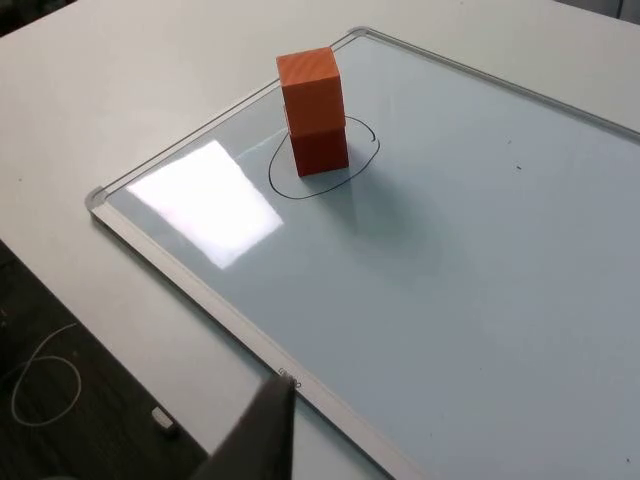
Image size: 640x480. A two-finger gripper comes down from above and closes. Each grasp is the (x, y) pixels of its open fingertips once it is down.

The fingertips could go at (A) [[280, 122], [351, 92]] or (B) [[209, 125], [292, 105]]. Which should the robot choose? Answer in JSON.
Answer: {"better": "A", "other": "finger_hits_object"}

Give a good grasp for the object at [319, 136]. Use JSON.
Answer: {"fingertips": [[271, 103], [350, 89]]}

